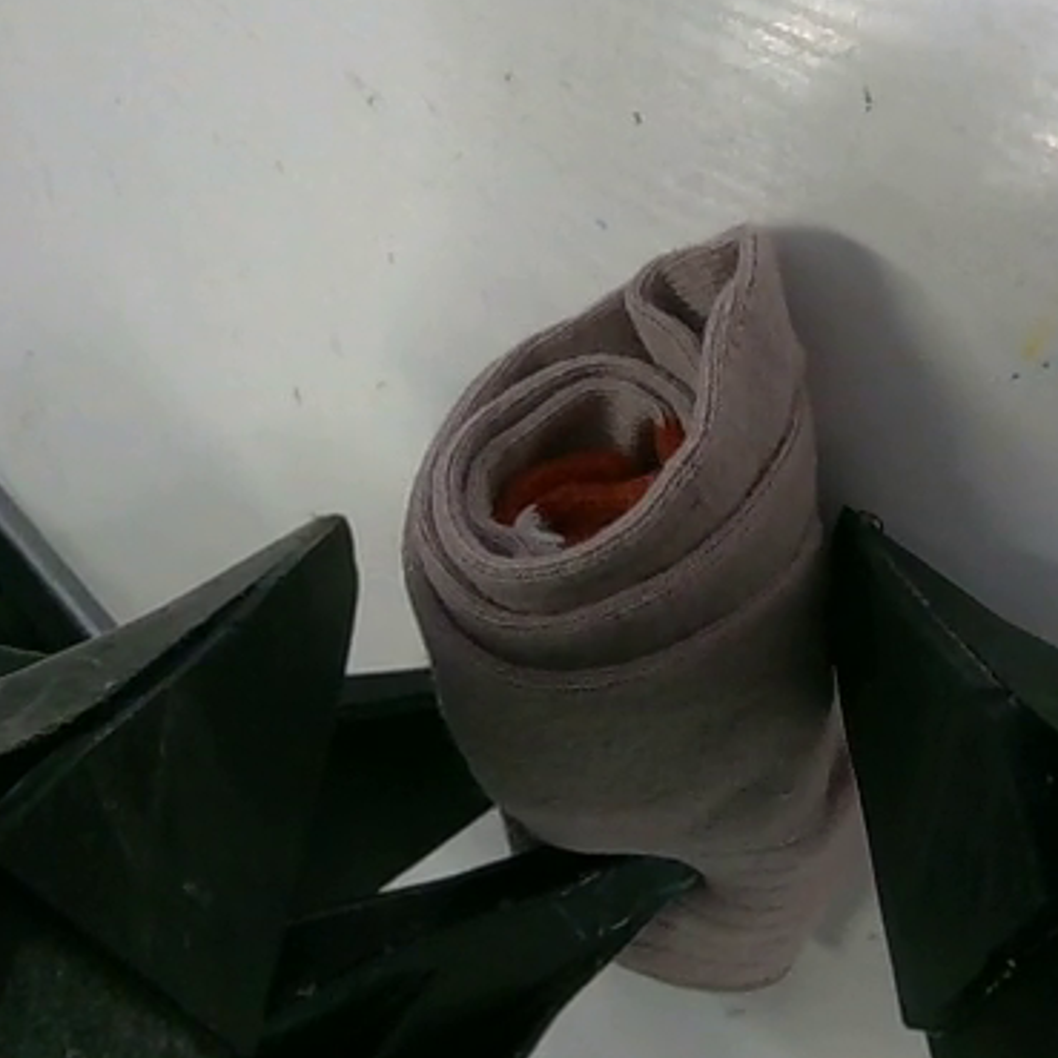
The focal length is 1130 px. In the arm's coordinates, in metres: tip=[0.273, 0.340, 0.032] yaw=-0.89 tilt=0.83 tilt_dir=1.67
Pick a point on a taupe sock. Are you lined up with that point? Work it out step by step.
Taupe sock: pixel (629, 678)
Where the gripper would land, going straight down: (591, 547)
Gap right in the image: about 0.022 m
Gap up in the image: about 0.000 m
Image right, in the arm's axes = (cos(yaw), sin(yaw)) = (cos(-0.89), sin(-0.89)) = (0.629, -0.777)
Image up, in the arm's axes = (-sin(yaw), cos(yaw)) = (0.777, 0.629)
Move = gap right * image right + gap up * image up = 0.022 * (0.629, -0.777) + 0.000 * (0.777, 0.629) = (0.014, -0.017) m
Goal = tip + move = (0.273, 0.340) + (0.014, -0.017) = (0.287, 0.323) m
Length of the move = sqrt(0.014^2 + (-0.017)^2) = 0.022 m
Lined up (within 0.02 m)? 0.022 >= 0.02, so no
